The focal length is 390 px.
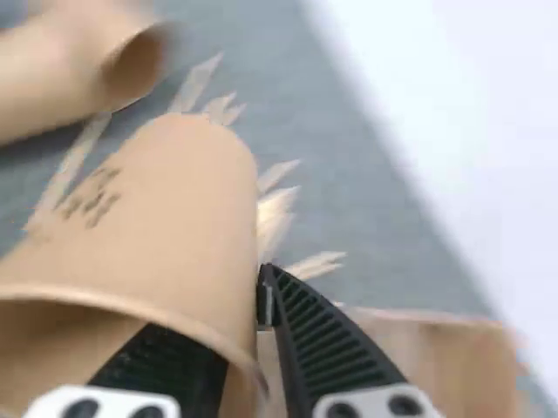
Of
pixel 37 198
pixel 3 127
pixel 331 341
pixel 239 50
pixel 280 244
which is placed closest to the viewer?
pixel 331 341

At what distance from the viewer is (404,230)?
0.488 meters

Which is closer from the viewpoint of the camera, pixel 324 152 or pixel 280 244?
pixel 280 244

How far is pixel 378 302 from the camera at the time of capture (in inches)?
16.80

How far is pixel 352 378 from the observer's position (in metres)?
0.085

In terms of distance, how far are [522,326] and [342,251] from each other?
0.252 metres

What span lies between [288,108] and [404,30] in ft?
0.494

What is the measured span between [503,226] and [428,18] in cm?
24.0

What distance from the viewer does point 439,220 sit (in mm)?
496

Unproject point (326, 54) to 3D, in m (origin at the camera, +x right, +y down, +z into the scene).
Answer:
(0.050, -0.202, 0.511)

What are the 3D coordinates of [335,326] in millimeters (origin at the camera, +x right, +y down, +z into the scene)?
(12, 30, 102)

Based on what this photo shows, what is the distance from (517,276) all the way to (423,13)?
0.311 metres

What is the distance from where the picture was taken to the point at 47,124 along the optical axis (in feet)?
0.900

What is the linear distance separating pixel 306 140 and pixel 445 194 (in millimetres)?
180

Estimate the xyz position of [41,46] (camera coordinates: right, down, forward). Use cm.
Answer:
(-16.3, -10.8, 26.0)

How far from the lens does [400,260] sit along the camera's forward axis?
18.36 inches

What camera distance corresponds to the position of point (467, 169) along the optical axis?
1.455 feet

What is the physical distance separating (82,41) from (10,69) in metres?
0.051

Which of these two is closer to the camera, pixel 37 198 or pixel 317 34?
pixel 37 198

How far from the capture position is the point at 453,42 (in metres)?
0.400

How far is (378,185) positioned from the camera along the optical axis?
0.491 m

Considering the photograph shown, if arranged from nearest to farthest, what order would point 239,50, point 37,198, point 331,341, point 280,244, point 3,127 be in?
point 331,341 < point 3,127 < point 37,198 < point 280,244 < point 239,50
